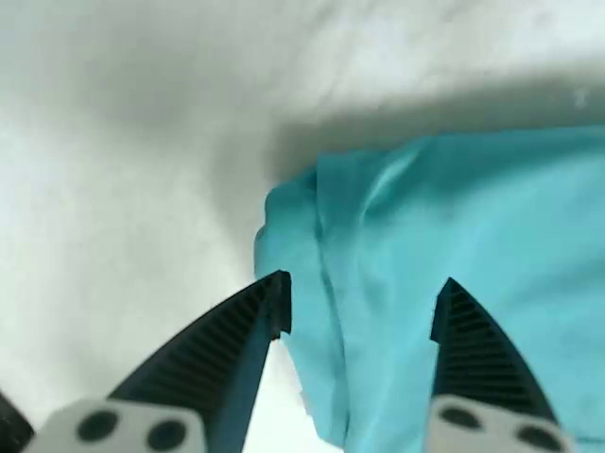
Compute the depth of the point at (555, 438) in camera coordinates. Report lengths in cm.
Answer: 7.1 centimetres
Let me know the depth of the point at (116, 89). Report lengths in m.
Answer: 0.150 metres
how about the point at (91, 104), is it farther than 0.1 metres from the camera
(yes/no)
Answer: Yes
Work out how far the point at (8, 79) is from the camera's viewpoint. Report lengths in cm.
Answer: 15.0 centimetres
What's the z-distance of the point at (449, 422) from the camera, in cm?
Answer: 7.3 centimetres
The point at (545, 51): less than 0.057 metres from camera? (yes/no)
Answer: No
